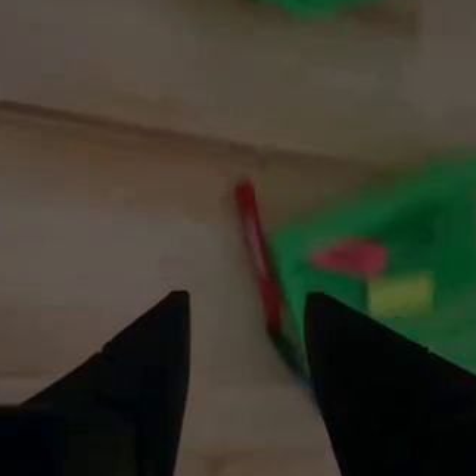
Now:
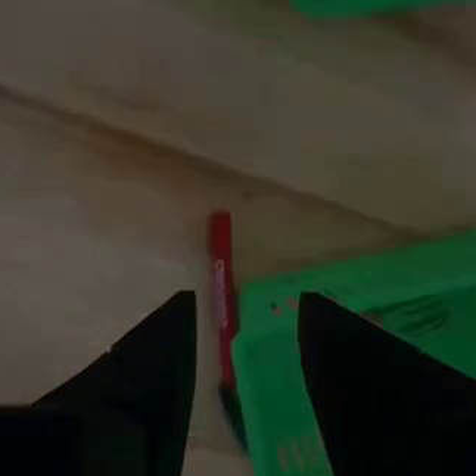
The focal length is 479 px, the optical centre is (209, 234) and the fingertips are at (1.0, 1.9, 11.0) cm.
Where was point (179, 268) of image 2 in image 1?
[218, 234]
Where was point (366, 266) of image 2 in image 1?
[363, 200]
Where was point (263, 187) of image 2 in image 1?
[273, 155]
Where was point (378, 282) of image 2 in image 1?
[375, 206]
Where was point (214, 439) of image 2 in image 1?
[269, 373]
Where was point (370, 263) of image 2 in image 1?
[365, 198]
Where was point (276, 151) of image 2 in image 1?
[278, 123]
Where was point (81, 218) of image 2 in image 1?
[137, 207]
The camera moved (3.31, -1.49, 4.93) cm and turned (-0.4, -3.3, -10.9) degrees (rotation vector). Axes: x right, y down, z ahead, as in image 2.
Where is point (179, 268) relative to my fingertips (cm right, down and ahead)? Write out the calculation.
Same point in image 1: (218, 234)
Lens distortion: small
Without the rotation = (218, 234) rotated by (0.4, 3.3, 10.9) degrees = (246, 235)
Disparity in x = 246 - 179 = 67 px
Pixels from centre = 246 - 209 = 37 px
Depth = (focal length × move right - pixels from centre × move ahead) / disparity = (479 × 3.31 - 37 × 4.93) / 67 = (1585.49 - 182.41) / 67 = 1403.08 / 67 = 20.9 cm
Right of the camera = (x - centre x) × depth / focal length = (179 - 209) × 20.9 / 479 = -1.3 cm
Down from the camera = (y - centre y) × depth / focal length = (268 - 234) × 20.9 / 479 = 1.5 cm
From the fingertips = (right, down, depth) - fingertips = (-1.3, 1.5, 20.9) - (1.0, 1.9, 11.0) = (-2.3, -0.4, 9.9) cm
Is that point where the fingertips would close? no
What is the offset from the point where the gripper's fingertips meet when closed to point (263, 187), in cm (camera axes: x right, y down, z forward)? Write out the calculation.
Same point in image 1: (273, 155)
Lens distortion: small
Without the rotation = (273, 155) rotated by (0.4, 3.3, 10.9) degrees = (316, 167)
Disparity in x = 316 - 263 = 53 px
Pixels from centre = 316 - 209 = 107 px
Depth = (focal length × move right - pixels from centre × move ahead) / disparity = (479 × 3.31 - 107 × 4.93) / 53 = (1585.49 - 527.51) / 53 = 1057.98 / 53 = 20.0 cm
Right of the camera = (x - centre x) × depth / focal length = (263 - 209) × 20.0 / 479 = 2.3 cm
Down from the camera = (y - centre y) × depth / focal length = (187 - 234) × 20.0 / 479 = -2.0 cm
From the fingertips = (right, down, depth) - fingertips = (2.3, -2.0, 20.0) - (1.0, 1.9, 11.0) = (1.3, -3.9, 9.0) cm
Is that point where the fingertips would close? no
